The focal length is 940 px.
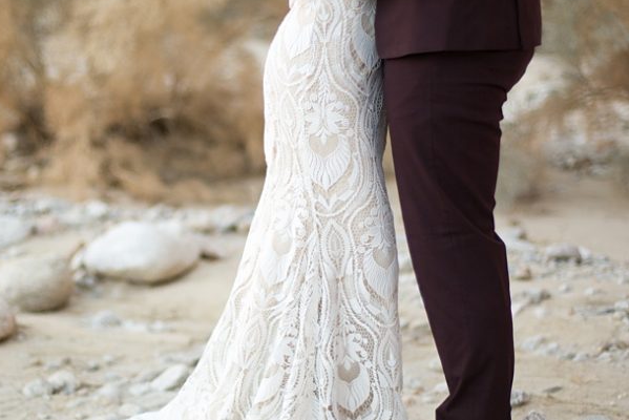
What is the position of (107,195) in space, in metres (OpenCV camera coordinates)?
(-1.45, -0.10, 6.49)

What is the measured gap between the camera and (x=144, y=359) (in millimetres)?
3880

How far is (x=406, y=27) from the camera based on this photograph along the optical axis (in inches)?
86.2

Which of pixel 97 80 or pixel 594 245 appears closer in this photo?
pixel 594 245

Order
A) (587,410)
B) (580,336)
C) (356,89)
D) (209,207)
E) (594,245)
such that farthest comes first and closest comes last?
(209,207), (594,245), (580,336), (587,410), (356,89)

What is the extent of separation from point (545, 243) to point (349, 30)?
3.15 m

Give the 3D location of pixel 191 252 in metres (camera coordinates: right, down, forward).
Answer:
(-0.67, 0.23, 5.06)

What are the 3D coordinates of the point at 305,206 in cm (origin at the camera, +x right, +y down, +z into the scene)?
(-3, -1, 243)

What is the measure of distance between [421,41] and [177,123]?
544 centimetres

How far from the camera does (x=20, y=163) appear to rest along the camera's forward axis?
723 centimetres

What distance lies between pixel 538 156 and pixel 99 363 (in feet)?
12.8

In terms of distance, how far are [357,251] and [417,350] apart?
1631 mm

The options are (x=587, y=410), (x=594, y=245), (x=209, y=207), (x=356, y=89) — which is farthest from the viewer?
(x=209, y=207)

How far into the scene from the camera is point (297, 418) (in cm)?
241

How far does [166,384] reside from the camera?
357 cm

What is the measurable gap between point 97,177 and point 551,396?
3939 mm

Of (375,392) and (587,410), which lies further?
(587,410)

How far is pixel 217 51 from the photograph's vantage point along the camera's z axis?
6.93 meters

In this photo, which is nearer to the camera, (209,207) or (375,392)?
(375,392)

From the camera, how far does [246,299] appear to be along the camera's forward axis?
251 cm

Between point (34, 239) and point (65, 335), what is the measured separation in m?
1.50

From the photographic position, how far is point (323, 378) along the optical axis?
2422 millimetres

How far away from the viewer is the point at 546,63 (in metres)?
10.7
